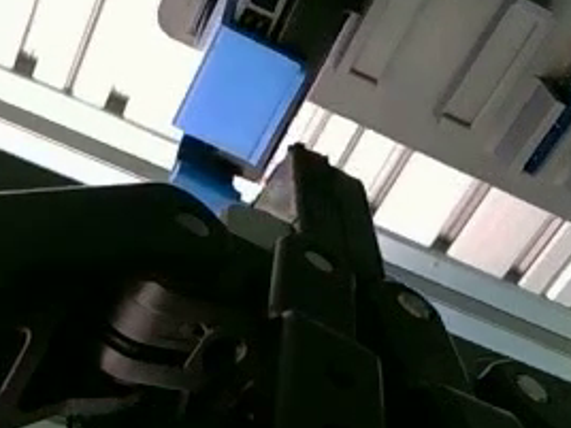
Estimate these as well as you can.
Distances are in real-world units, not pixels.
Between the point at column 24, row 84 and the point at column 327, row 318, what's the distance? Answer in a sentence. The 3D distance between the point at column 24, row 84 and the point at column 327, row 318 comes to 27.7 centimetres.
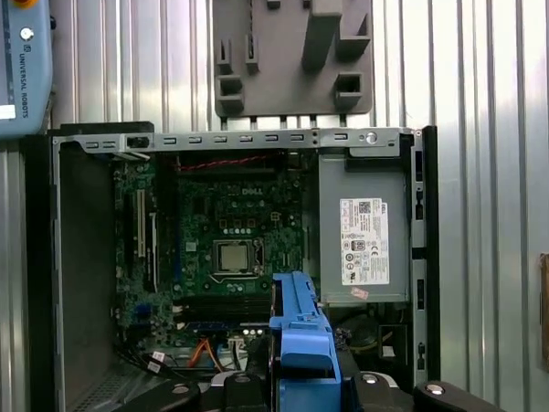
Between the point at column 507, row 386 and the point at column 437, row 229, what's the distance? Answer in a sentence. The 3D distance between the point at column 507, row 386 and the point at column 437, row 229 comes to 32.9 centimetres.
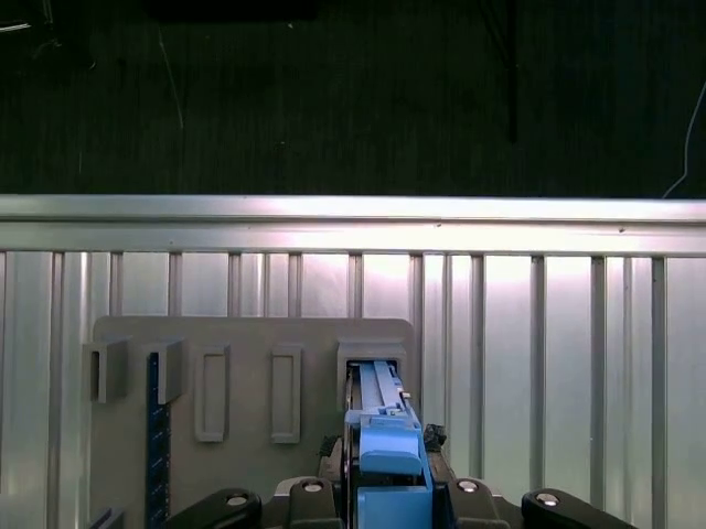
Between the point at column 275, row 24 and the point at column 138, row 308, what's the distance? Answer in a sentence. The 3D distance between the point at column 275, row 24 and the point at column 138, row 308 comes to 105.1 centimetres.
